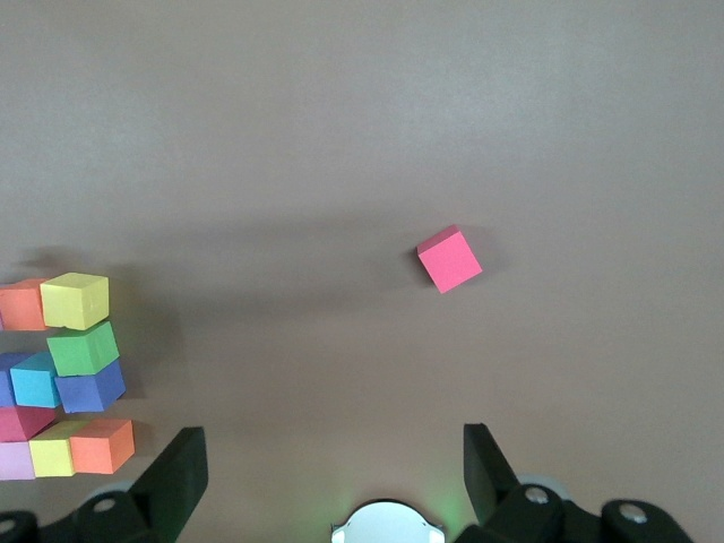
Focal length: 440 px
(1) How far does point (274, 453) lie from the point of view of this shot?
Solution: Approx. 708 mm.
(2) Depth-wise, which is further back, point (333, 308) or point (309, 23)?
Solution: Point (333, 308).
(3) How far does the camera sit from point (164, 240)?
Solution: Approx. 627 mm.
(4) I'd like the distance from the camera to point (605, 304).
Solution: Approx. 604 mm.
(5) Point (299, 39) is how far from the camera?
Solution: Approx. 544 mm.
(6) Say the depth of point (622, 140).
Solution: Approx. 546 mm.
